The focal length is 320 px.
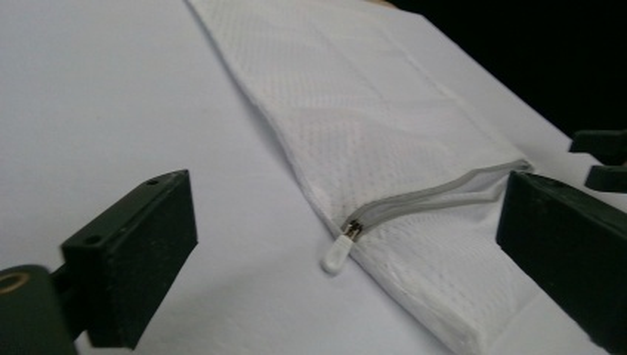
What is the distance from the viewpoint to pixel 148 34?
0.773ft

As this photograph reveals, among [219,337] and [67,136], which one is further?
[67,136]

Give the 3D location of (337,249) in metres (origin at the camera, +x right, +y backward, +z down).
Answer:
(0.013, -0.177, 0.039)

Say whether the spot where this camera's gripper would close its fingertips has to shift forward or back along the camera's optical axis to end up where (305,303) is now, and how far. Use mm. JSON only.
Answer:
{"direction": "forward", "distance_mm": 38}

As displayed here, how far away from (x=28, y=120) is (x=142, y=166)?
5.6 centimetres

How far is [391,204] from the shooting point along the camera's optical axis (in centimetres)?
21.4

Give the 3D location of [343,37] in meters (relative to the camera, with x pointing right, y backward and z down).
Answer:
(0.036, -0.381, -0.167)

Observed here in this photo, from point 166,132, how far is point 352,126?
5.58 inches

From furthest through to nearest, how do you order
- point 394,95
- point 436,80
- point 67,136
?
point 436,80, point 394,95, point 67,136

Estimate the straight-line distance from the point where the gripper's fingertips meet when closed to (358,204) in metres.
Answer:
0.095

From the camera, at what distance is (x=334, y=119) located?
25.9cm

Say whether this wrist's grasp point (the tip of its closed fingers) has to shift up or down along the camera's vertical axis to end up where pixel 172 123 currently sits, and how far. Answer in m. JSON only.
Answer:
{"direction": "up", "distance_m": 0.039}

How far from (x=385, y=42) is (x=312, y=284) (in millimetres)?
371

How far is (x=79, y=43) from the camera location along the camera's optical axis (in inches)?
7.92

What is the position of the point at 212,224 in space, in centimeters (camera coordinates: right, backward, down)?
(-5.0, -15.8, 2.3)

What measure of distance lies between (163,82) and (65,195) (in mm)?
100

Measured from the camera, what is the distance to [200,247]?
0.148 m

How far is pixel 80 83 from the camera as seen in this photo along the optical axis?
18.1 centimetres

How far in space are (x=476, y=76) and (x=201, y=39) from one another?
427 mm

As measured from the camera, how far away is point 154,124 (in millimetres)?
183

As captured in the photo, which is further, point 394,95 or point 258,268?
point 394,95

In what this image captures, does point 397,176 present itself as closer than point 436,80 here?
Yes

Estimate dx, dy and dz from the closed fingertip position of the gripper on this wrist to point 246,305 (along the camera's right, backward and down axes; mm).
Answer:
(-39, -26, 48)

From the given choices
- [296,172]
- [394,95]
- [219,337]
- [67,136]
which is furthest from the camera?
[394,95]

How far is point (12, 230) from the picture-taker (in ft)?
0.404

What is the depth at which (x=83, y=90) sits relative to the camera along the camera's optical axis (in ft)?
0.586

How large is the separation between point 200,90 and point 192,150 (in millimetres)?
57
